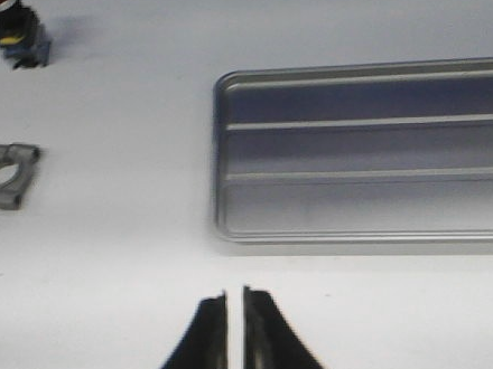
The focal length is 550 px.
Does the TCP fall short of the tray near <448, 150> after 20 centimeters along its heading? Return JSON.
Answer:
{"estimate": true}
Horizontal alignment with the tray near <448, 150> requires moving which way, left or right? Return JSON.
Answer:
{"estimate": "right"}
